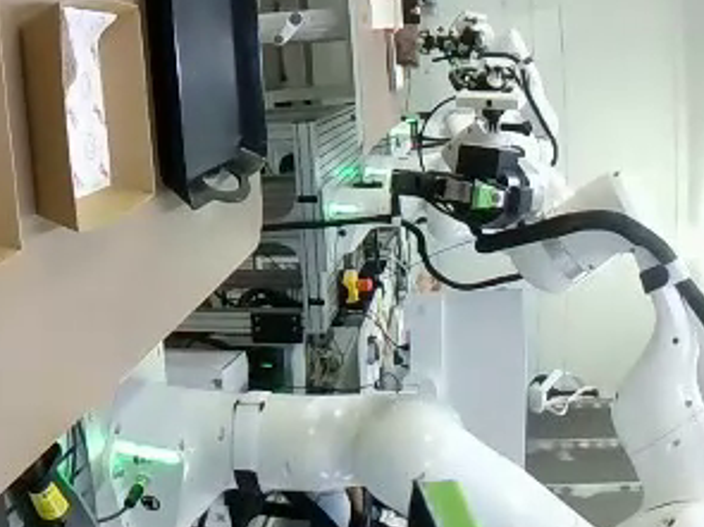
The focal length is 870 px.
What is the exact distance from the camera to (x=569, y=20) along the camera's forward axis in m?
4.29

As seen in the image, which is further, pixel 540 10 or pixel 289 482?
pixel 540 10

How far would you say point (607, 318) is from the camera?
4.00 metres

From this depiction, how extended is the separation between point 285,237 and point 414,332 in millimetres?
758

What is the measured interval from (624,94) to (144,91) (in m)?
4.12

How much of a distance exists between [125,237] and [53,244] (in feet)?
0.39

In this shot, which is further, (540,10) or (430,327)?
(540,10)

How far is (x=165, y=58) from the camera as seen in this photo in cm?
69.3

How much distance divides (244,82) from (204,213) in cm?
18.9

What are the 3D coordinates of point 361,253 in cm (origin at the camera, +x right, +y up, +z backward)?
(3.3, 3.1, -287.0)

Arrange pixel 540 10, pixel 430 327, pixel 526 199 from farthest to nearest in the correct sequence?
pixel 540 10 > pixel 430 327 > pixel 526 199

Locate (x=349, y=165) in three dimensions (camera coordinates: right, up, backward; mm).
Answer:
(-4, 316, -2803)

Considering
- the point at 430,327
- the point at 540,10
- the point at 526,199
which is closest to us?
the point at 526,199

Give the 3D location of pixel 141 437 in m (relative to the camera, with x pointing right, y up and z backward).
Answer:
(-0.233, -0.199, -0.945)

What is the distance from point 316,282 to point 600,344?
193.4 cm

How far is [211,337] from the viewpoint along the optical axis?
2775 millimetres

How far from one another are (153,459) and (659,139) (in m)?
4.04

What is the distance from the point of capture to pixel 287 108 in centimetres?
276.7

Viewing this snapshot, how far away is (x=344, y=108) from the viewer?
2.79 m

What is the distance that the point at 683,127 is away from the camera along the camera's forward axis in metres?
4.35

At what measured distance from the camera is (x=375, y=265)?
9.667ft

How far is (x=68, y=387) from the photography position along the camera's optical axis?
1.813 feet
